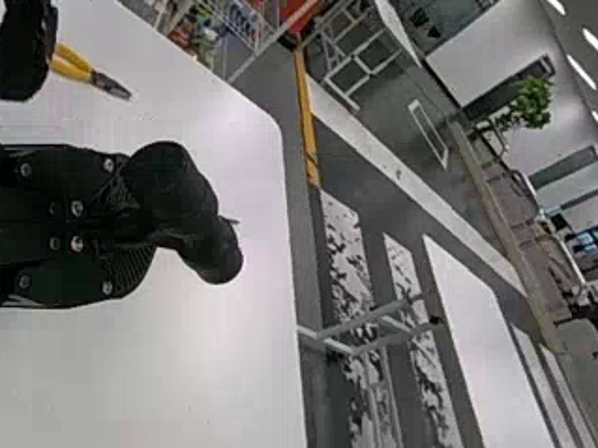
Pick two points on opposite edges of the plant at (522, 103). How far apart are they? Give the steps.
True span ≈ 83.0 cm
Edge pixels: (521, 125), (524, 80)
Apparent span = √((524 - 521)² + (125 - 80)²) = 45 px
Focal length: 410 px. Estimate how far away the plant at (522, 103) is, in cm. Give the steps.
Distance = focal length · true span / apparent span = 410 · 83.0 / 45 = 756.2 cm
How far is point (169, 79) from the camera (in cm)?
74.2
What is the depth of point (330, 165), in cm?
299.5
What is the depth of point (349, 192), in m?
3.01
